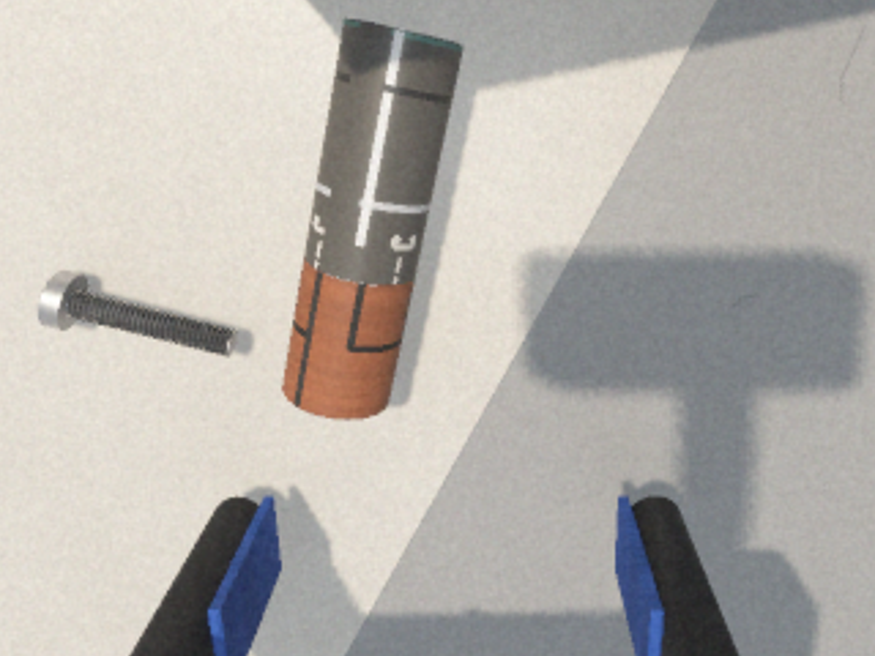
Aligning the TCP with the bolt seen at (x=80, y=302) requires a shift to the left.
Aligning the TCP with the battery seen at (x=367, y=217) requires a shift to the left.
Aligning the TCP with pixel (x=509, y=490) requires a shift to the right.
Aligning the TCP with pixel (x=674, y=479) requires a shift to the right.
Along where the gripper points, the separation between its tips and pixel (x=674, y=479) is 14 millimeters.
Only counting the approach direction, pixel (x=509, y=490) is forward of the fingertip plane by 13 millimeters.
